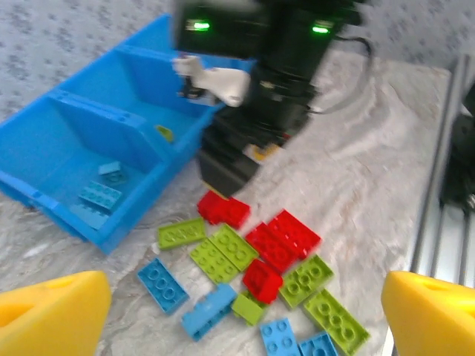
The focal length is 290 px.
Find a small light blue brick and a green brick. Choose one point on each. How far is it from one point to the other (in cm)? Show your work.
Small light blue brick: at (319, 345), depth: about 29.1 cm
Green brick: at (325, 311), depth: about 31.4 cm
Offset in the image plane: about 2.7 cm
Depth offset = 31.4 - 29.1 = 2.3 cm
Total distance = sqrt(offset in the image plane^2 + depth offset^2) = sqrt(2.7^2 + 2.3^2) = 3.5 cm
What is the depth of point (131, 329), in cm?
33.3
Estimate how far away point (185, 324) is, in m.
0.30
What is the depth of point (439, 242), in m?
0.37
